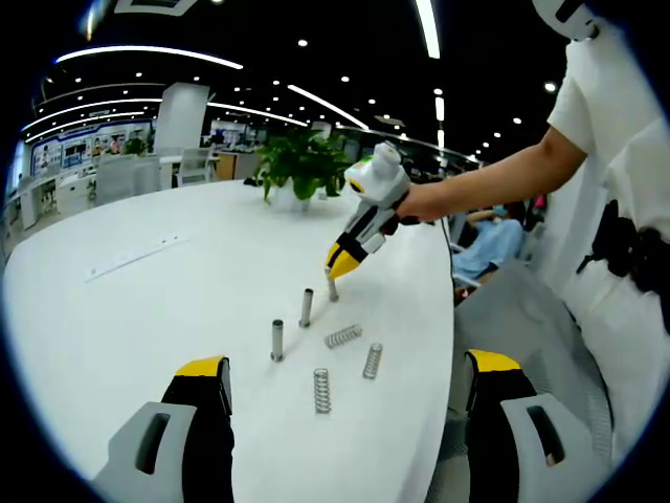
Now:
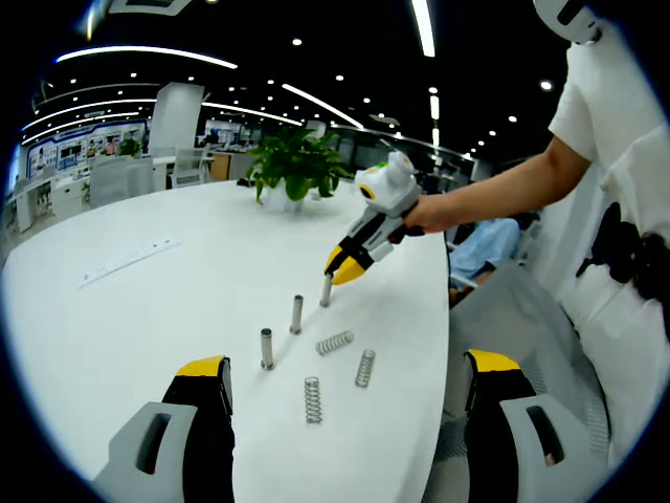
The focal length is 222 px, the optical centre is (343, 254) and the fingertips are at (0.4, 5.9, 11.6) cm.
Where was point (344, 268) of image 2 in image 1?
[339, 262]
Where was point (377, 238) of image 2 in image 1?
[369, 230]
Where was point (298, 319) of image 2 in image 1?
[308, 312]
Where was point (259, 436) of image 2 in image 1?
[265, 430]
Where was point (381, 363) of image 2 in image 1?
[388, 356]
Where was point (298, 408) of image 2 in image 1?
[307, 399]
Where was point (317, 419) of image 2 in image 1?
[326, 410]
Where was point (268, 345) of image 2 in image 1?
[279, 336]
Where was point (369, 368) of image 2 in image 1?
[376, 360]
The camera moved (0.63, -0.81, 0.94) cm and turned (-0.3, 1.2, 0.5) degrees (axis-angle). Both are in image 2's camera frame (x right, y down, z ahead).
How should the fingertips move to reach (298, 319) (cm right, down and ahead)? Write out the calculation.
In image 1: (308, 312)
Lens distortion: small
Without the rotation = (308, 312) rotated by (0.3, -1.2, -0.5) degrees = (304, 311)
Parallax in y = 311 - 319 = -8 px, too small to triangulate
Depth by eye ≈ 27.5 cm
Right of the camera ≈ -5.8 cm
Down from the camera ≈ 8.4 cm
From the fingertips = (right, down, depth) - fingertips = (-5.8, 8.4, 27.5) - (0.4, 5.9, 11.6) = (-6.2, 2.5, 15.9) cm
Between the fingers? no
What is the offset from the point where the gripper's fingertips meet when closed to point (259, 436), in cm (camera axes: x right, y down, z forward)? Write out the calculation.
In image 1: (265, 430)
Lens distortion: too large to triangulate
Depth by eye ≈ 14.4 cm
Right of the camera ≈ -7.9 cm
Down from the camera ≈ 17.1 cm
From the fingertips = (right, down, depth) - fingertips = (-7.9, 17.1, 14.4) - (0.4, 5.9, 11.6) = (-8.3, 11.2, 2.8) cm
Between the fingers? no
